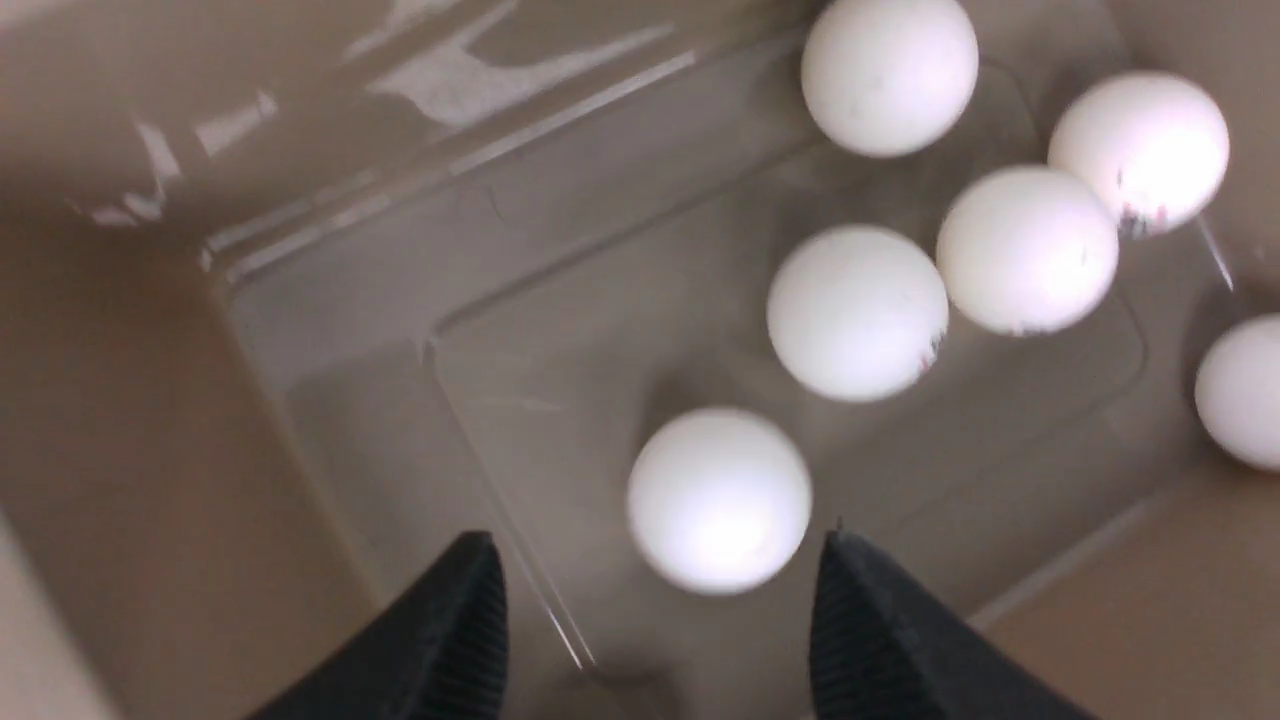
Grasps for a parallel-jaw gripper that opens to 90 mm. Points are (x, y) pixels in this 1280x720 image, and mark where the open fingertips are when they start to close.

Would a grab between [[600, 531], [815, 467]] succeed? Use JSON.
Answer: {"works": true}

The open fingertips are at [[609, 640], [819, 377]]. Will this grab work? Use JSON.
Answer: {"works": false, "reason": "blocked"}

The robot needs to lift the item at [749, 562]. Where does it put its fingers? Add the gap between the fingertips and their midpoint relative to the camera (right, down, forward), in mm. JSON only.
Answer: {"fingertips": [[676, 632], [744, 365]], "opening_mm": 63, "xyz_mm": [16, 29, 206]}

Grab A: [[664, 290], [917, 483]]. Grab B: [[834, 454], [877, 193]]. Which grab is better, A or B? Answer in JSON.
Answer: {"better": "B", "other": "slips"}

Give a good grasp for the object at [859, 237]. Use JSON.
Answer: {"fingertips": [[808, 190], [866, 443]]}

